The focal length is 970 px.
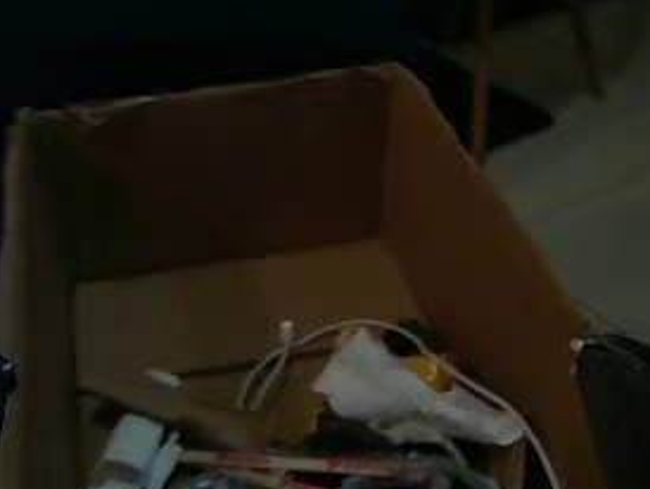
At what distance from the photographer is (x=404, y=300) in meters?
0.761

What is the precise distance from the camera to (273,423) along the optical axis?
2.129 feet

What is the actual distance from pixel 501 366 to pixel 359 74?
0.247 m

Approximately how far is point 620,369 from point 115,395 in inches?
23.09

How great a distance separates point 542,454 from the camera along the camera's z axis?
56.6 centimetres

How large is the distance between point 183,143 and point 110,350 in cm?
16.5

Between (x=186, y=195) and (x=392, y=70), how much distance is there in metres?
0.185

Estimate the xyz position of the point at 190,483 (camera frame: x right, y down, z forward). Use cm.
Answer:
(-8.5, 15.1, 61.3)

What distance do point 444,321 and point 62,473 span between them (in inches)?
11.29

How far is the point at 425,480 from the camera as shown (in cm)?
54.3

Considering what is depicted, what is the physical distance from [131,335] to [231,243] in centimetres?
11.7

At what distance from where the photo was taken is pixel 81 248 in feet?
2.504

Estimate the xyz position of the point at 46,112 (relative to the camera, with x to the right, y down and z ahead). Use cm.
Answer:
(-20.4, -9.7, 69.4)

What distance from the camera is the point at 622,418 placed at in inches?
3.95

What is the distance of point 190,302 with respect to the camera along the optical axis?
0.763 metres

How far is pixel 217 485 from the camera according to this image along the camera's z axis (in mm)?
600

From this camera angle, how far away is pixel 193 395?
68.3 centimetres

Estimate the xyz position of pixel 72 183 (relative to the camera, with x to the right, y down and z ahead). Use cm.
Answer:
(-19.2, -4.6, 72.5)
